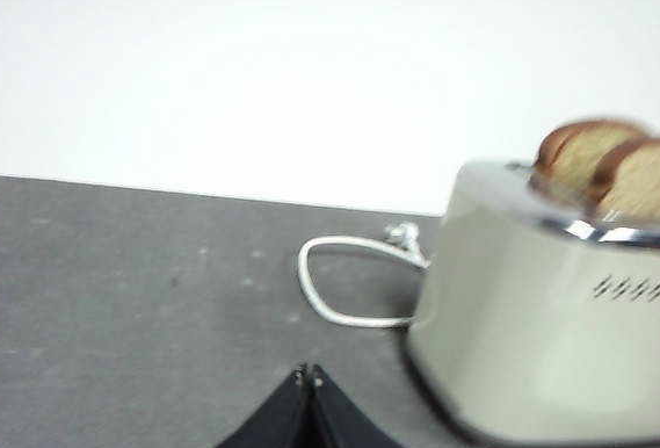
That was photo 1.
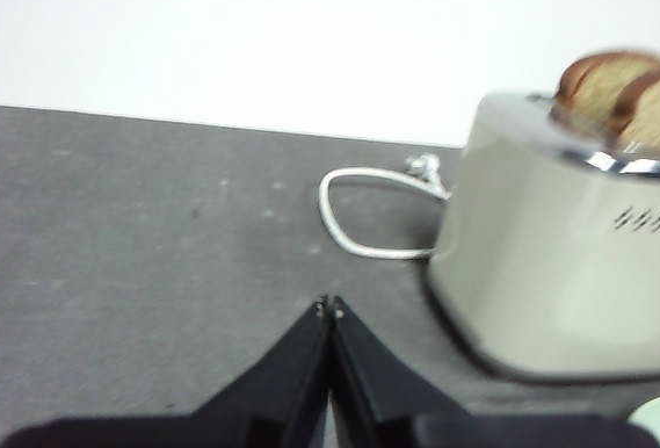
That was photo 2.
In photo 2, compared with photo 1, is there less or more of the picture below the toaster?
More.
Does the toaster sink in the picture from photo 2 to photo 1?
Yes.
